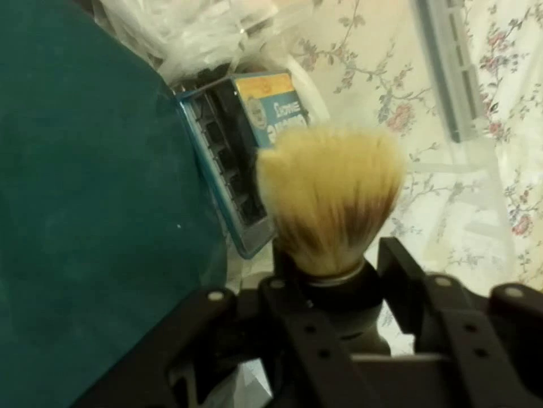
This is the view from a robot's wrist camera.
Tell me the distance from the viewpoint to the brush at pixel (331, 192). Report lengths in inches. 5 in.
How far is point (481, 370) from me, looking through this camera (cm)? 8 cm.
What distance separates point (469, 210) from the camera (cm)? 57 cm.
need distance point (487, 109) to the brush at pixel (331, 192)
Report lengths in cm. 49 cm.
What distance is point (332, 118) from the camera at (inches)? 18 in.
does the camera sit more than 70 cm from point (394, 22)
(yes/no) No.
